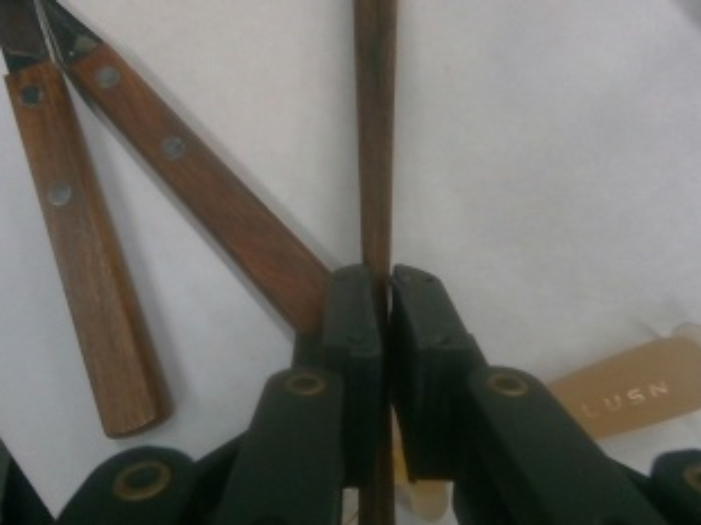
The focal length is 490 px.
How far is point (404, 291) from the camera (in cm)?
8.9
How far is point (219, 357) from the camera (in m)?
0.126
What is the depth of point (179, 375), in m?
0.125
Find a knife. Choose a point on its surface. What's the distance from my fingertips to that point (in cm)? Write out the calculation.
Where the fingertips would meet: at (374, 299), depth ≈ 11.2 cm
Knife: at (98, 287), depth ≈ 11.8 cm
Forward = object depth - fingertip depth = 11.8 - 11.2 = 0.6 cm
Right of the fingertips ≈ -6.6 cm
Down from the fingertips ≈ -0.2 cm
Straight-line distance = √(forward² + right² + down²) = √(0.6² + (-6.6)² + (-0.2)²) = 6.6 cm
